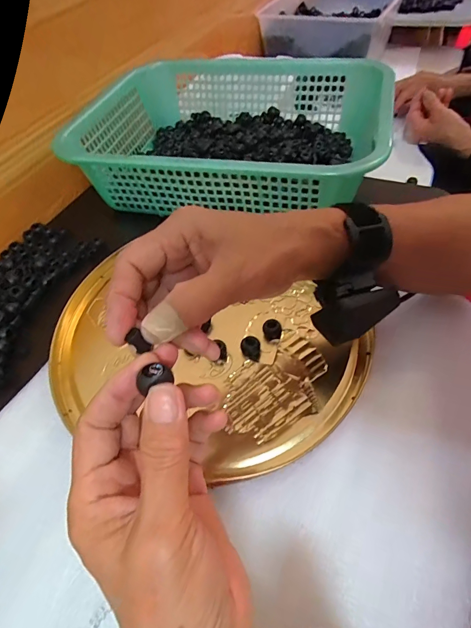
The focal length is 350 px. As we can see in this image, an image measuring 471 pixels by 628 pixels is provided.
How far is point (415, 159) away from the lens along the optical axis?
685mm

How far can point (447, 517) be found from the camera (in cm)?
24.8

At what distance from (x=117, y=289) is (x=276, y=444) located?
0.170 m

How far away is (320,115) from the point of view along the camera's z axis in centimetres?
56.8

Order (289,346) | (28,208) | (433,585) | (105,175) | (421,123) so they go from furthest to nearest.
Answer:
1. (421,123)
2. (28,208)
3. (105,175)
4. (289,346)
5. (433,585)

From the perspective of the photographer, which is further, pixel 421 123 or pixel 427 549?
pixel 421 123

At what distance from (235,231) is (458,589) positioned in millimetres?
263

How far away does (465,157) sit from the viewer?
66.8 cm

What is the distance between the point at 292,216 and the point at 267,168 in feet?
0.499

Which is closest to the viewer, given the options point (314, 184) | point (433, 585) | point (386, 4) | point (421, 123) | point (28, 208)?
point (433, 585)

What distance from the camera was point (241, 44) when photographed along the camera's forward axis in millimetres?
989

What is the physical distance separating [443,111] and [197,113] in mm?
471

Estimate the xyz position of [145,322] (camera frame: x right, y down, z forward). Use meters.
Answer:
(-0.047, 0.005, 0.186)

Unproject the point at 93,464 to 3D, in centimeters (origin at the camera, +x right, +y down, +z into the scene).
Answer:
(-6.6, 7.0, 16.4)

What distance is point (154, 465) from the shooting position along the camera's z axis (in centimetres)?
15.3

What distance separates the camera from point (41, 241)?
463 mm

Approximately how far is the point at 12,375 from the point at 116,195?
0.824ft

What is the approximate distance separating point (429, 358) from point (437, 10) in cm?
136.0

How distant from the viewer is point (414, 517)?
250mm

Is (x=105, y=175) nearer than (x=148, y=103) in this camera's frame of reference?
Yes

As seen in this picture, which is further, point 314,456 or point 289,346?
point 289,346

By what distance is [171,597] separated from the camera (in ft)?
0.442

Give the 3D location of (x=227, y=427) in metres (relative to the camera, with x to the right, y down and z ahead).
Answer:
(-0.006, 0.091, 0.283)
